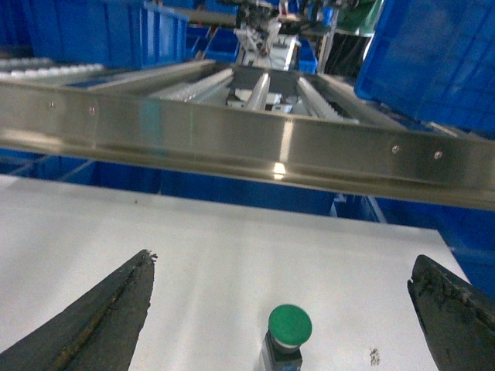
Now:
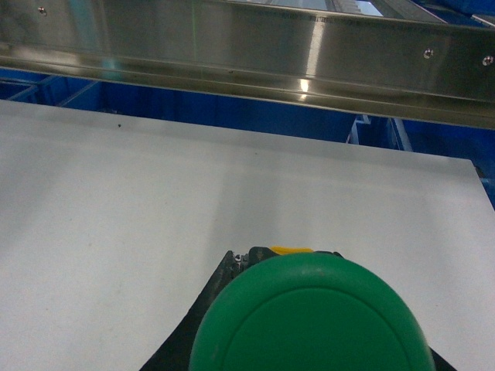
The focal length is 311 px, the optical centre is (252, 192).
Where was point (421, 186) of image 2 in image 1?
[401, 253]
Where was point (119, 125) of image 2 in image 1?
[135, 201]
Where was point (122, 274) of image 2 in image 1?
[149, 337]
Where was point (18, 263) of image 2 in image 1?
hidden
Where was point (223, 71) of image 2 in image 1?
[235, 158]
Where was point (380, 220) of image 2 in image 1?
[372, 283]
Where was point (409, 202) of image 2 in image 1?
[393, 267]
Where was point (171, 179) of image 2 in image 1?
[186, 249]
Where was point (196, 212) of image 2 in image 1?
[212, 279]
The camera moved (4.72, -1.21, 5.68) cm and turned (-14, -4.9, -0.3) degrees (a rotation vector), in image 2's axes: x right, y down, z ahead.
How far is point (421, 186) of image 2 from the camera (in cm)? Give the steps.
In image 1: (401, 253)
Lens distortion: small
Without the rotation = (401, 253) rotated by (14, 4.9, 0.3) degrees = (432, 178)
Disparity in x = 432 - 421 = 11 px
Pixels from centre = 432 - 252 = 180 px
Depth = (focal length × move right - pixels from centre × move ahead) / disparity = (311 × 4.72 - 180 × 5.68) / 11 = (1467.92 - 1022.4) / 11 = 445.52 / 11 = 40.5 cm
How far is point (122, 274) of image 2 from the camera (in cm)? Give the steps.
In image 1: (149, 337)
Lens distortion: small
Without the rotation = (149, 337) rotated by (14, 4.9, 0.3) degrees = (184, 250)
Disparity in x = 184 - 122 = 62 px
Pixels from centre = 184 - 252 = -68 px
Depth = (focal length × move right - pixels from centre × move ahead) / disparity = (311 × 4.72 - (-68) × 5.68) / 62 = (1467.92 - (-386.24)) / 62 = 1854.16 / 62 = 29.9 cm
